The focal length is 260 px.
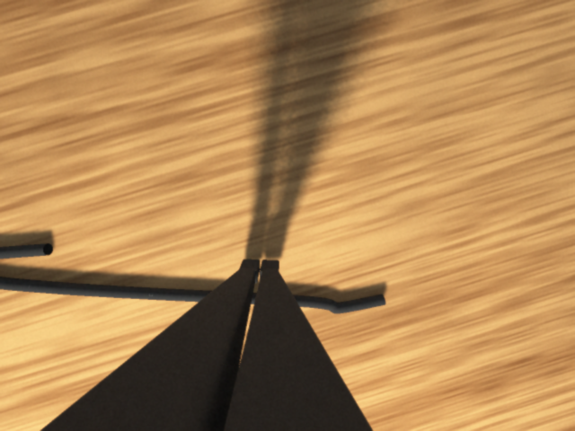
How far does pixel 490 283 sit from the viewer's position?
16.7 cm

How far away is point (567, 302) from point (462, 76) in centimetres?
16.1

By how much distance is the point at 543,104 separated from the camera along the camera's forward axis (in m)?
0.153

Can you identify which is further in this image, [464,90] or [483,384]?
[483,384]

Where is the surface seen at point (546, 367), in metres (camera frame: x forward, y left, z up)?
(0.179, -0.176, -0.103)

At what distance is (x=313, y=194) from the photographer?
0.499 feet

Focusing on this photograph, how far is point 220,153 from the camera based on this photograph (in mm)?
146

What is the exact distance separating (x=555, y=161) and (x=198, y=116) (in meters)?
0.211

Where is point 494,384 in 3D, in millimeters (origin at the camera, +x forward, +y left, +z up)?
(178, -140, -115)

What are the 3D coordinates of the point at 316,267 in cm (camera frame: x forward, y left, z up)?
(15.9, -1.8, -3.1)

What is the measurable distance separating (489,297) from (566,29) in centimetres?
16.1

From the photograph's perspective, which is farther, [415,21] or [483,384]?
[483,384]

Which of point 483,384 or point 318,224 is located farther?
point 483,384

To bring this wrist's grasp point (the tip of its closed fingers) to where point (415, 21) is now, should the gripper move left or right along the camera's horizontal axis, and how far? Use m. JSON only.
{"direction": "right", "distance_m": 0.084}

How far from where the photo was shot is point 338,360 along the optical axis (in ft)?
0.553

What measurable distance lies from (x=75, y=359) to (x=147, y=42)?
0.606ft

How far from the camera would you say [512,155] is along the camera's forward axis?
156mm

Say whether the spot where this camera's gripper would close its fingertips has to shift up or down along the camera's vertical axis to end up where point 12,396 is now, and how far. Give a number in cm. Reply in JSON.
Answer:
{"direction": "down", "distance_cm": 8.0}

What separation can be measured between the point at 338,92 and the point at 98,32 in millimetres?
127

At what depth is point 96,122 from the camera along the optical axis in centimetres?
13.9

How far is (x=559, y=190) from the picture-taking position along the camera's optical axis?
16.1 cm

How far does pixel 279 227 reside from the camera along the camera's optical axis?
0.154 metres

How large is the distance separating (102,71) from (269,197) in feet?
0.353

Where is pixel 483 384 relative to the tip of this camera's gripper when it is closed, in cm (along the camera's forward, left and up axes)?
(2.6, -14.8, -8.5)

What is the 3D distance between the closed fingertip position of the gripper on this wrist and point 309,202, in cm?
4.6
